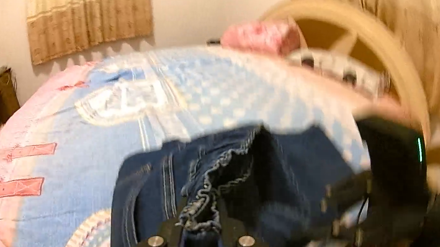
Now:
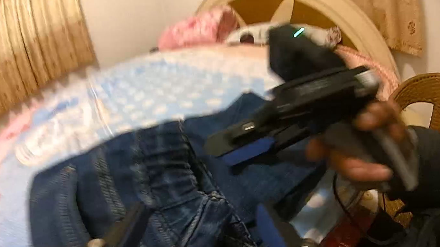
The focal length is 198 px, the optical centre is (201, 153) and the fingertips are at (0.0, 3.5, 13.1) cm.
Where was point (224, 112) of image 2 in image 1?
[299, 135]
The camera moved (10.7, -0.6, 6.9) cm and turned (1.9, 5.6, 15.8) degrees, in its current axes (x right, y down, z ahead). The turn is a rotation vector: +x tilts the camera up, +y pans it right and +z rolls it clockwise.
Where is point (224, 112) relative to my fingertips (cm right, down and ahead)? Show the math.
Same point in image 1: (299, 135)
Lens distortion: too large to triangulate
Estimated depth ~ 32.4 cm
Right of the camera ~ 3.9 cm
Down from the camera ~ -7.0 cm
Offset = (right, down, depth) - fingertips = (3.9, -7.0, 32.4) - (0.0, 3.5, 13.1) = (3.9, -10.5, 19.3) cm
If I closed now, would that point be between the fingertips? no
